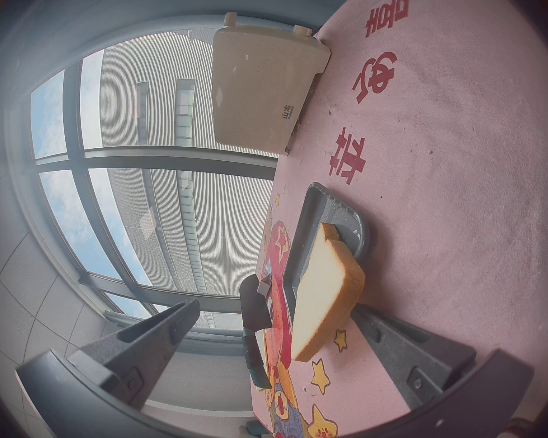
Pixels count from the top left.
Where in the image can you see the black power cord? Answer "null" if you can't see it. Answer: null
